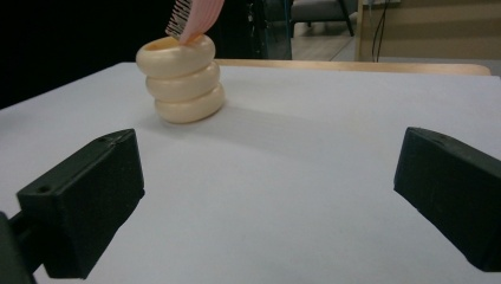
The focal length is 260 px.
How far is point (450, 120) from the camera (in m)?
0.264
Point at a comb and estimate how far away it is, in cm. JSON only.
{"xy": [195, 13], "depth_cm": 27.1}
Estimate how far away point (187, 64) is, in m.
0.309
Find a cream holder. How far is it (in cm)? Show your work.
Pixel: (180, 68)
Opposite edges: (147, 86), (219, 70)
Apparent size = √((219 - 147)² + (86 - 70)²) = 74 px
Physical size ≈ 9.5 cm
Depth = focal length · physical size / apparent size = 260 · 9.5 / 74 = 33.4 cm
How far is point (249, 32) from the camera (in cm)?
164.5
